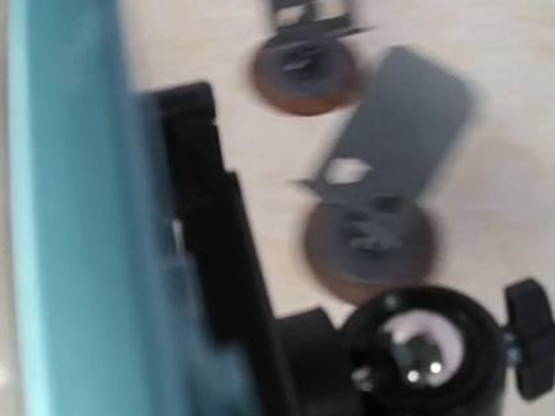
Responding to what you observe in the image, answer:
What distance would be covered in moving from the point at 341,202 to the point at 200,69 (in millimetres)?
209

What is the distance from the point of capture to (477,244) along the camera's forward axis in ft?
1.435

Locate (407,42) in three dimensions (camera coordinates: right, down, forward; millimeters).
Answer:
(109, -136, 546)

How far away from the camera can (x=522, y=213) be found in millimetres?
451

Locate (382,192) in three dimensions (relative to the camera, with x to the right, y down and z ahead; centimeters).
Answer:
(5.8, -0.9, 37.0)

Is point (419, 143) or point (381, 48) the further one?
point (381, 48)

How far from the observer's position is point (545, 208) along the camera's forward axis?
453 millimetres

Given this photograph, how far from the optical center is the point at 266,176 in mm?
471

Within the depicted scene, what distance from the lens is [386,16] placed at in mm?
565

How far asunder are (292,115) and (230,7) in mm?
140

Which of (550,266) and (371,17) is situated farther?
(371,17)

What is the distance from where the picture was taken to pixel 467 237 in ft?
1.447

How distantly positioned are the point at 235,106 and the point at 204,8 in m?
0.122

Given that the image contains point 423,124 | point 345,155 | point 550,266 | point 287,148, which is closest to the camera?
point 423,124

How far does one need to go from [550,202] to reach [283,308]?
0.664 ft

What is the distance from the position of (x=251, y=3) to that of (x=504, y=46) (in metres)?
0.221

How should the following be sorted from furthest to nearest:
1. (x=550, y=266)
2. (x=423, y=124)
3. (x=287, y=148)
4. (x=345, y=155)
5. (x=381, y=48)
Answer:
1. (x=381, y=48)
2. (x=287, y=148)
3. (x=550, y=266)
4. (x=345, y=155)
5. (x=423, y=124)

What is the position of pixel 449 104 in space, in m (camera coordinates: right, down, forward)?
(0.091, -0.054, 0.348)

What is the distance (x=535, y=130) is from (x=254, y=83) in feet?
0.717

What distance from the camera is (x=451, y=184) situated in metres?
0.465

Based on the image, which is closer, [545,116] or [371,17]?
[545,116]

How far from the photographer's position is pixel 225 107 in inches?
19.98

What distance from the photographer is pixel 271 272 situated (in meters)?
0.426
